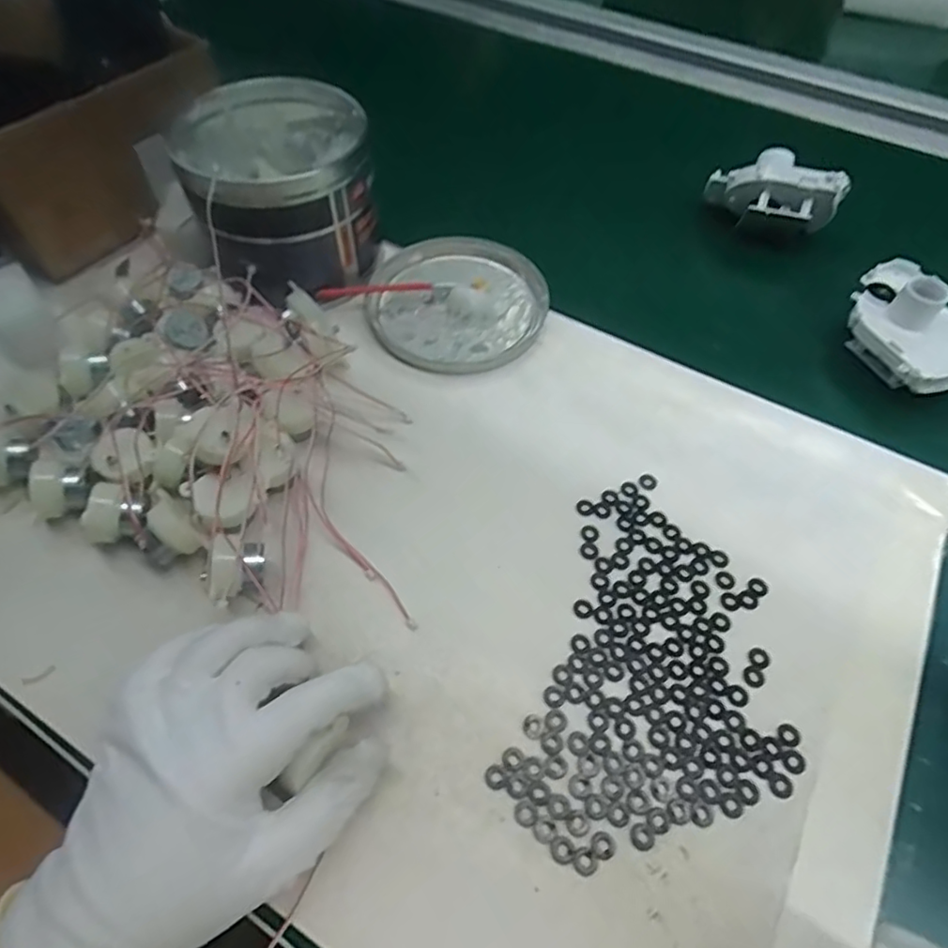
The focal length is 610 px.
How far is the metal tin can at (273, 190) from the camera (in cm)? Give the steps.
Opposite edges: (276, 76), (276, 306)
Physical span ~ 16.8 cm
Apparent span = 306 - 76 = 230 px
Distance from the camera = focal length * physical span / apparent span = 610 * 16.8 / 230 = 44.6 cm
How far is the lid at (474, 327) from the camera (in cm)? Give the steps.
Opposite edges: (364, 304), (550, 304)
Physical span ~ 13.7 cm
Apparent span = 550 - 364 = 186 px
Distance from the camera = focal length * physical span / apparent span = 610 * 13.7 / 186 = 44.9 cm
